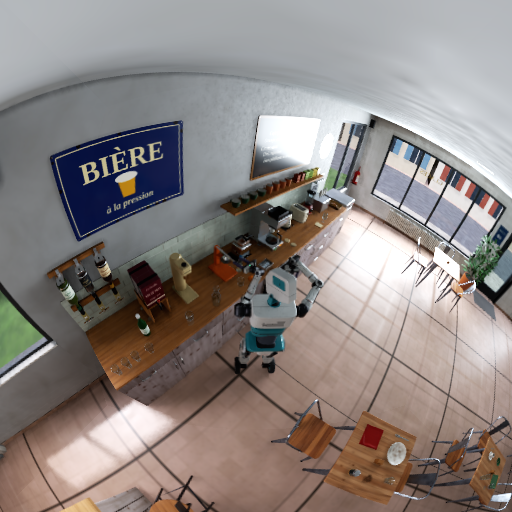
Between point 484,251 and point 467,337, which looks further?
point 484,251

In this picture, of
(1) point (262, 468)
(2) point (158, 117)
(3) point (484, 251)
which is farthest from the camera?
(3) point (484, 251)

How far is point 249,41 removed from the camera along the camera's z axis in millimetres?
272

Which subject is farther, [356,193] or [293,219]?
[356,193]

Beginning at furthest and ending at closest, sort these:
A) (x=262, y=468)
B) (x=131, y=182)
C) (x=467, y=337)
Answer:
(x=467, y=337), (x=262, y=468), (x=131, y=182)

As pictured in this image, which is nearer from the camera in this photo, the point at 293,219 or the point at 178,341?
the point at 178,341

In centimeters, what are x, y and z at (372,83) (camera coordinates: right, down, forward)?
(31.5, -46.6, 40.9)

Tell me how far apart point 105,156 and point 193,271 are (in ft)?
4.662

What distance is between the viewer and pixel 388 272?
4.004m

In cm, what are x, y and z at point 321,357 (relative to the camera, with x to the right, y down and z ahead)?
(85.4, 132.4, 258.7)

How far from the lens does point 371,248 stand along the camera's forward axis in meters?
4.522

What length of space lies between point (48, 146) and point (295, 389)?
307.1cm

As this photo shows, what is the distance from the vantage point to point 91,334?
1.465m

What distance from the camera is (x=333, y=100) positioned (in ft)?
8.236

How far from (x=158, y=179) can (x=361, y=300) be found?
3.419 m

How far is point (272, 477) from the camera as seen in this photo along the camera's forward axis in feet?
4.737

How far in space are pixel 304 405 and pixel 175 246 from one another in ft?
7.321

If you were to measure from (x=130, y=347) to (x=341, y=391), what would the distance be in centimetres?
240.7

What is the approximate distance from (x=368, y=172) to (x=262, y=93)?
477.1 centimetres

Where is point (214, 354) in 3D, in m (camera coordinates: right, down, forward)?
(-0.502, 1.193, 2.462)

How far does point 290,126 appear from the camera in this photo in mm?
2168

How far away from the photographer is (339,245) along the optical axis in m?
4.409

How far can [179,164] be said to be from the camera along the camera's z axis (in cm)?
146.5
